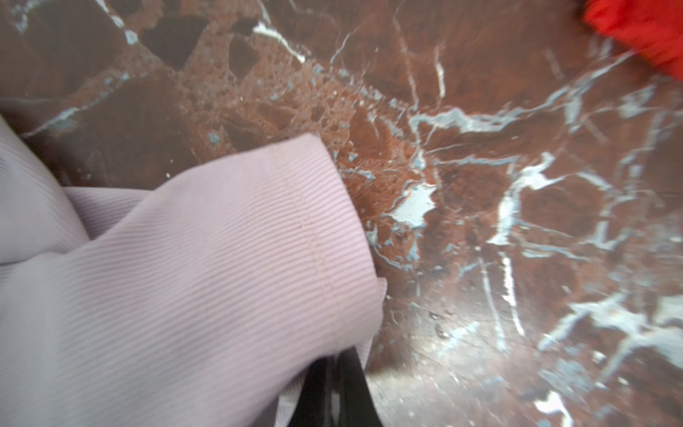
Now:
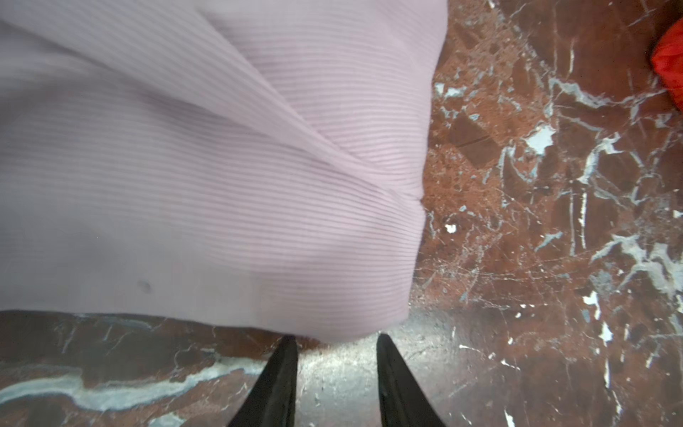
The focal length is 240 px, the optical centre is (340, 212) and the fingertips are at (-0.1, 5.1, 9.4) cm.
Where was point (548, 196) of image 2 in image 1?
[443, 279]
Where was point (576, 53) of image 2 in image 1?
[447, 64]
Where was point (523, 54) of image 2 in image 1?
[361, 102]
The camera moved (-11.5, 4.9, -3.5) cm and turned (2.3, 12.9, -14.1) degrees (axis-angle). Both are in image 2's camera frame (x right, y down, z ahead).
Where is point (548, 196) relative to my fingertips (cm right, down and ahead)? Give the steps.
In image 1: (443, 279)
Lens distortion: small
Without the rotation = (443, 279) rotated by (-2.3, -12.9, 14.1) degrees = (366, 301)
Disparity in x = 366 − 548 = -182 px
Pixels from centre = 366 − 340 = 26 px
Depth = (focal length × move right − pixels from centre × move ahead) ÷ disparity = (240 × (-11.5) − 26 × (-3.5)) ÷ (-182) = (-2760 − (-91)) ÷ (-182) = -2669 ÷ (-182) = 14.7 cm
Right of the camera = (x − centre x) × depth ÷ focal length = (548 − 340) × 14.7 ÷ 240 = 12.7 cm
Down from the camera = (y − centre y) × depth ÷ focal length = (196 − 212) × 14.7 ÷ 240 = -1.0 cm
Offset = (right, down, depth) − fingertips = (12.7, -1.0, 14.7) − (-0.1, 5.1, 9.4) = (12.8, -6.1, 5.3) cm
If I closed now, would that point be between the fingertips? no
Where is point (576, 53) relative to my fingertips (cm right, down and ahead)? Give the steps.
In image 1: (447, 64)
Lens distortion: small
Without the rotation = (447, 64) rotated by (-2.3, -12.9, 14.1) degrees = (414, 109)
Disparity in x = 414 − 576 = -162 px
Pixels from centre = 414 − 340 = 74 px
Depth = (focal length × move right − pixels from centre × move ahead) ÷ disparity = (240 × (-11.5) − 74 × (-3.5)) ÷ (-162) = (-2760 − (-259)) ÷ (-162) = -2501 ÷ (-162) = 15.4 cm
Right of the camera ≈ 15.2 cm
Down from the camera ≈ -9.6 cm
Offset = (right, down, depth) − fingertips = (15.2, -9.6, 15.4) − (-0.1, 5.1, 9.4) = (15.3, -14.7, 6.0) cm
If I closed now, would that point be between the fingertips? no
